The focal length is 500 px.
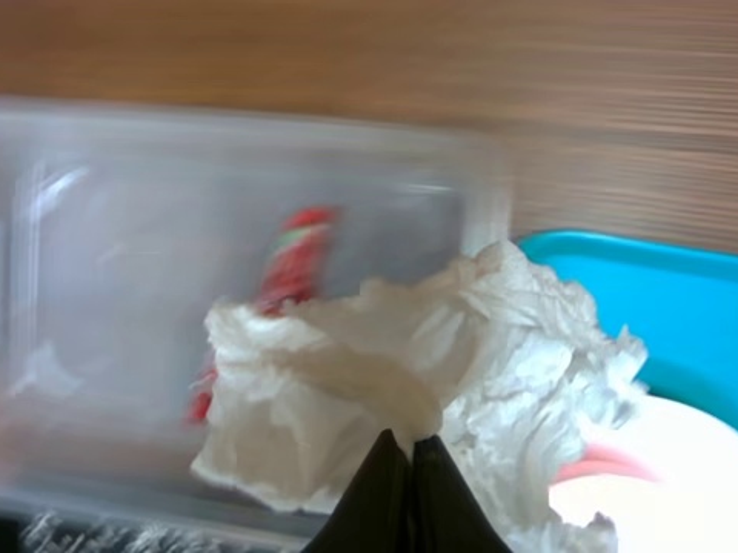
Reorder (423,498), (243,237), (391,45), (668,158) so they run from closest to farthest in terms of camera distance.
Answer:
(423,498), (668,158), (391,45), (243,237)

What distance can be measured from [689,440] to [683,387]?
30 millimetres

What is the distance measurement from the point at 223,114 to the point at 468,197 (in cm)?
16.5

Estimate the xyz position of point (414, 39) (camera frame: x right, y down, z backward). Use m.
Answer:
(0.028, -0.144, -0.300)

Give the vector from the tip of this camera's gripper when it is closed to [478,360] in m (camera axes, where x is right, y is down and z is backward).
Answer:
(0.019, -0.014, -0.021)

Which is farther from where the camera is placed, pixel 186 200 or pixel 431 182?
pixel 186 200

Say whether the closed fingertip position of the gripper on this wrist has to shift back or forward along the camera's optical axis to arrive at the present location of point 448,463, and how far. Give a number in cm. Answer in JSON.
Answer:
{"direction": "back", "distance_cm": 1.8}

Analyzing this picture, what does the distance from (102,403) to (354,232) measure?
21.2cm

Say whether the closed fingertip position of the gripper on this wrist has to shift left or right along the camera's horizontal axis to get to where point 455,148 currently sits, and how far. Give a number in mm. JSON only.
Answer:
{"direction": "right", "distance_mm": 46}

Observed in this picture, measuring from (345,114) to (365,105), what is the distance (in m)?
0.014

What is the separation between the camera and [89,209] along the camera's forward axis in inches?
13.56

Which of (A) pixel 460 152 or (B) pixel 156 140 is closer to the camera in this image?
(A) pixel 460 152

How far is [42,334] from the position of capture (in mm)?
358

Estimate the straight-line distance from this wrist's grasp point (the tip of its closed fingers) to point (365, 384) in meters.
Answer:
0.025

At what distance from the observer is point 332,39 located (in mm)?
310

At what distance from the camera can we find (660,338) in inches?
11.00

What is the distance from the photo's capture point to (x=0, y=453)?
0.375m

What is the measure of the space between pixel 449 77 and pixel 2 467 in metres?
0.409

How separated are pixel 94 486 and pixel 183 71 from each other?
0.948 feet

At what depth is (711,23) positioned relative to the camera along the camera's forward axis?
265 millimetres

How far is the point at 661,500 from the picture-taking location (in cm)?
27.6

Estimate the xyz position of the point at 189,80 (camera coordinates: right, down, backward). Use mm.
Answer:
(-115, -126, -331)

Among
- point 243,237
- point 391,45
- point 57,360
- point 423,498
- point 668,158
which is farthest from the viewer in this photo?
point 57,360

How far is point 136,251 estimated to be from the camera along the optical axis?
13.38 inches

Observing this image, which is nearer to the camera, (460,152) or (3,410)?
(460,152)

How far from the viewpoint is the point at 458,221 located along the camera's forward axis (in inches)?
11.80

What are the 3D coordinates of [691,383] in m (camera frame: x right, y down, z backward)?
(0.190, 0.063, -0.278)
